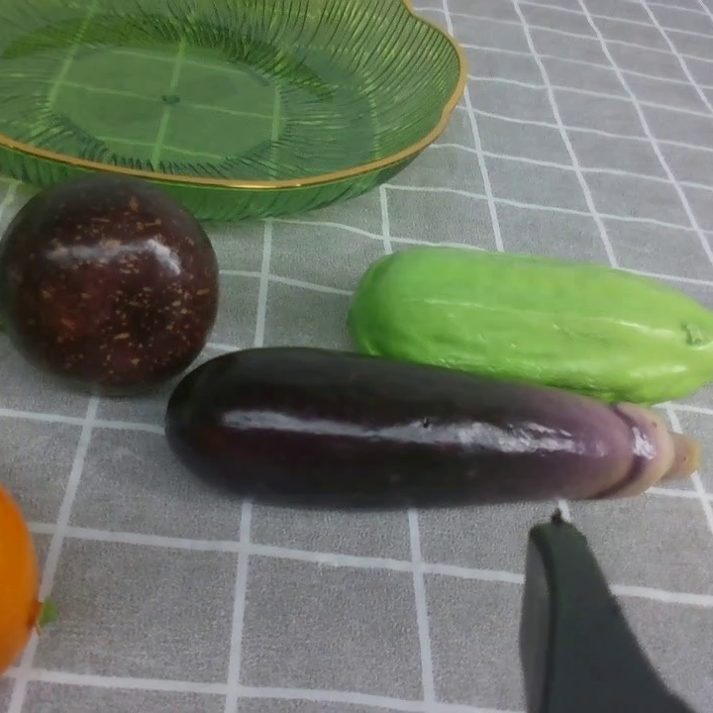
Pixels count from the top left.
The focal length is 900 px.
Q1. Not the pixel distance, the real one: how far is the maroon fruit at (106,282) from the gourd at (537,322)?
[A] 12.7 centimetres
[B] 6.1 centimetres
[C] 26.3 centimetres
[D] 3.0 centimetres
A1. [A]

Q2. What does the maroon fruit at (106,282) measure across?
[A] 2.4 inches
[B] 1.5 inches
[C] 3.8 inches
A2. [A]

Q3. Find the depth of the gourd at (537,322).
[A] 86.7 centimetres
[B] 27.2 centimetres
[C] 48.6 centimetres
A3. [B]

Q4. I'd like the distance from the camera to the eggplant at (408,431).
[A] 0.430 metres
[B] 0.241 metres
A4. [B]

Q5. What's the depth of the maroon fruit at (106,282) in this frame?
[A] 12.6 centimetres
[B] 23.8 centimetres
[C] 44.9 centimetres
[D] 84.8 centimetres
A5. [B]

